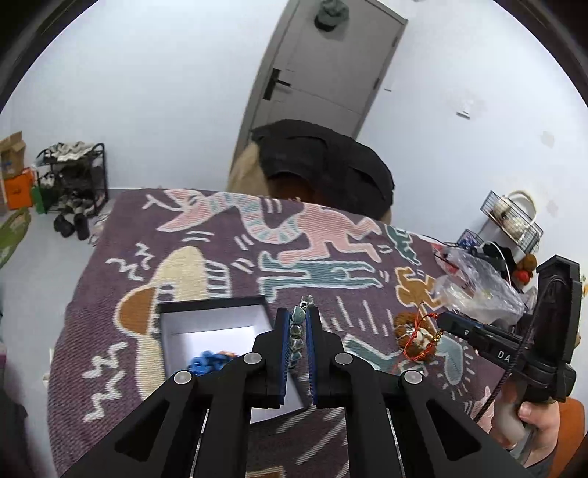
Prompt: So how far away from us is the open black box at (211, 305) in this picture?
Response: 19.5 centimetres

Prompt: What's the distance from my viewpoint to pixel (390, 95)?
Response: 121.1 centimetres

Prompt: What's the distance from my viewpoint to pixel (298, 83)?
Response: 120.4 centimetres

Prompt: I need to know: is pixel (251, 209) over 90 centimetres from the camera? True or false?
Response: false

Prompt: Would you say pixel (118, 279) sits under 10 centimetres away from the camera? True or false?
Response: false

